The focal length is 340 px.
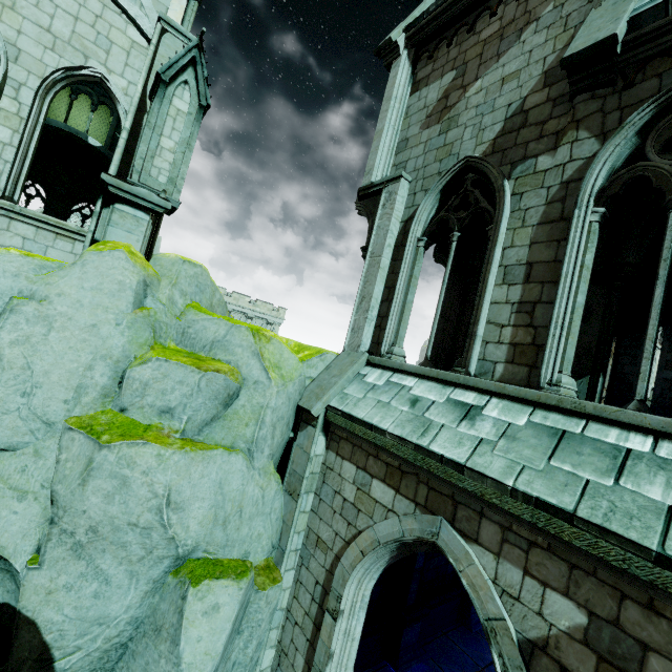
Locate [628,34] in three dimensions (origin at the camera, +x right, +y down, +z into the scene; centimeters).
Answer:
(416, -430, 479)

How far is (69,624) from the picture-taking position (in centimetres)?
450

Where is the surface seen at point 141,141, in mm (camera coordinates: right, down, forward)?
(-3829, -3829, 6605)

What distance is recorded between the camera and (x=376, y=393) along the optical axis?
658cm

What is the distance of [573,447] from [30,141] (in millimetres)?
13870

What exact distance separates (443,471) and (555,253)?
3726 millimetres

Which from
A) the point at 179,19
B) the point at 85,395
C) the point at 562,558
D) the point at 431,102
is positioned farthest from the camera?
the point at 179,19

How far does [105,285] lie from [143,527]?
12.8 ft

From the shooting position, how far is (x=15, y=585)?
4.90 m

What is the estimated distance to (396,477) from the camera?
220 inches

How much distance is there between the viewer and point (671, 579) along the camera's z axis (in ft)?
9.61

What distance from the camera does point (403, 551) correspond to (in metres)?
5.31

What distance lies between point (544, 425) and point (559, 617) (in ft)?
6.74

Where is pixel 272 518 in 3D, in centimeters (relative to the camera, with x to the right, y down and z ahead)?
(-119, 342, 630)

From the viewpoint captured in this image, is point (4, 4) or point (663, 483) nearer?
point (663, 483)

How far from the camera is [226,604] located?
461cm

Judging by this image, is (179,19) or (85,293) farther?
(179,19)

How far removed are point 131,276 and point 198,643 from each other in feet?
18.3

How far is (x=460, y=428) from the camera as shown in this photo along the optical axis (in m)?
5.00

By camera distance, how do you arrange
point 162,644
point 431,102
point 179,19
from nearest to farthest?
point 162,644, point 431,102, point 179,19

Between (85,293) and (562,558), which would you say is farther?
(85,293)

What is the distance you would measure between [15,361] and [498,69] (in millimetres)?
10225

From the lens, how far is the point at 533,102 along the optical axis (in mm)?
6062
